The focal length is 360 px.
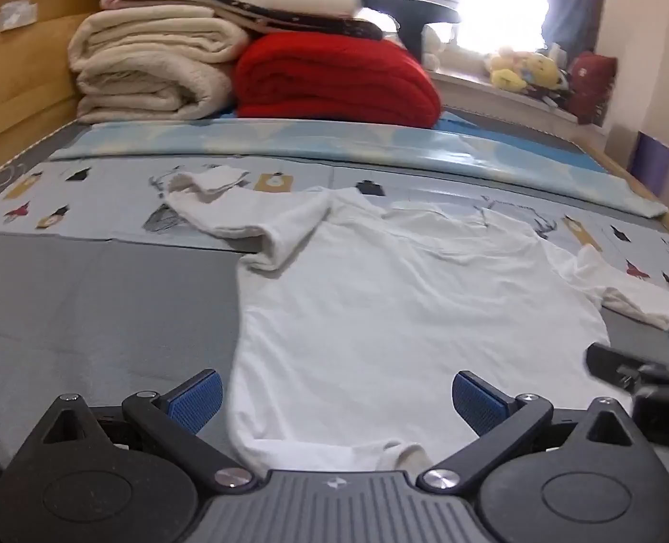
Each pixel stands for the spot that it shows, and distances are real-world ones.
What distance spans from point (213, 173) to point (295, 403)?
45.7cm

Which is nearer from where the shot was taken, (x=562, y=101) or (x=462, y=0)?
(x=562, y=101)

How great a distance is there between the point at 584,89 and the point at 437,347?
64.19 inches

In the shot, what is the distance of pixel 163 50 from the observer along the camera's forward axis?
2.601 ft

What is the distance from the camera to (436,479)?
0.06 metres

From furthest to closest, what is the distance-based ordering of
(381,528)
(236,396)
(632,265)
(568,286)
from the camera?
(632,265), (568,286), (236,396), (381,528)

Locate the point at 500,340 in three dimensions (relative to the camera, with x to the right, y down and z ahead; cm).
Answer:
(19.4, 7.9, 37.9)

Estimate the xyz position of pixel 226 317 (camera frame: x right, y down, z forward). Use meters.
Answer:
(-0.118, 0.050, 0.376)

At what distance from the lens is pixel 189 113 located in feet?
2.85

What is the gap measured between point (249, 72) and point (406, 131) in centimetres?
45.7

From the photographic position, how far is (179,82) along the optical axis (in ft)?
2.72

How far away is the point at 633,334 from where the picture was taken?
15.88 inches

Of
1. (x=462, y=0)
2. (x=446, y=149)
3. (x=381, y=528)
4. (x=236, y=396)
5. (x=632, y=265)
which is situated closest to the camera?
(x=381, y=528)

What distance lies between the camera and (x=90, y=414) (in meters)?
0.07

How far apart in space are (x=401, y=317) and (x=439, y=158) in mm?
532

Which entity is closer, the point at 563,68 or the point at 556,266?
the point at 556,266

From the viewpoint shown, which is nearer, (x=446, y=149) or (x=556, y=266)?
(x=556, y=266)

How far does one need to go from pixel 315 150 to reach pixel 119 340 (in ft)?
1.87

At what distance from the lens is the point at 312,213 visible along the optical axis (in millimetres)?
505

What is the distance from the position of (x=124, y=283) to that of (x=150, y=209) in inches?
7.37

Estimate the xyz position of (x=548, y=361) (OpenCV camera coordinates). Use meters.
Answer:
(0.251, 0.103, 0.355)

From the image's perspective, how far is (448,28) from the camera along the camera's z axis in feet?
6.03

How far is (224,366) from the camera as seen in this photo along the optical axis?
32.5 centimetres
